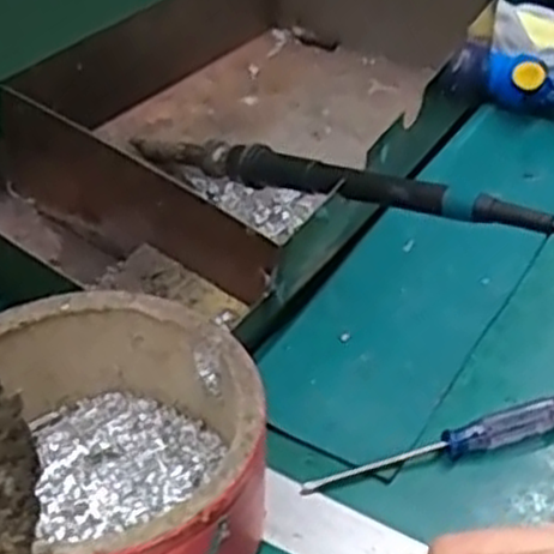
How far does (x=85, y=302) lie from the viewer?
0.351 metres

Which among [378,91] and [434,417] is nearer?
[434,417]

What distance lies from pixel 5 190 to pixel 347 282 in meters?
0.175

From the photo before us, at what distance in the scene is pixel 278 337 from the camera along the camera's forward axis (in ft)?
1.401

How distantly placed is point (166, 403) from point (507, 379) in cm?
15.4

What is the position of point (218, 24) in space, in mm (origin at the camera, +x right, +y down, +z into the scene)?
(-37, -161, 600)

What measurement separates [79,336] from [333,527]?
12.3 cm

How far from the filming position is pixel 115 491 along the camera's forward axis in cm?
33.9

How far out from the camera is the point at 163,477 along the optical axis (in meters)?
0.347

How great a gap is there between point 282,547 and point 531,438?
121 mm

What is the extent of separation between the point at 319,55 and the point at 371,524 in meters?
0.366

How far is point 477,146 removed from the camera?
0.562 meters

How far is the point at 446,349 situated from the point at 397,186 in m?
0.080

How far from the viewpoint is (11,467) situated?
22.5 centimetres

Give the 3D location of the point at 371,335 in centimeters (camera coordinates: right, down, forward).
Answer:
(4.4, 2.7, 43.1)

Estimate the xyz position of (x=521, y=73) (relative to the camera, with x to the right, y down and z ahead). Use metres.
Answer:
(0.148, -0.123, 0.565)

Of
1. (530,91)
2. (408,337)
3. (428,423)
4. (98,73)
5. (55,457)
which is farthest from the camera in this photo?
(530,91)

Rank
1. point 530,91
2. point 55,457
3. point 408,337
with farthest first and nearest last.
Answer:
1. point 530,91
2. point 408,337
3. point 55,457

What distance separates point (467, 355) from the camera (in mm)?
424

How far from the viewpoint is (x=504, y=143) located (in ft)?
1.876

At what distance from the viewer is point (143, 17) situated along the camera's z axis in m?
0.526

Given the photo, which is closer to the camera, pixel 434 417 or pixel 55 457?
pixel 55 457

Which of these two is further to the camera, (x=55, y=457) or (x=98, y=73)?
(x=98, y=73)
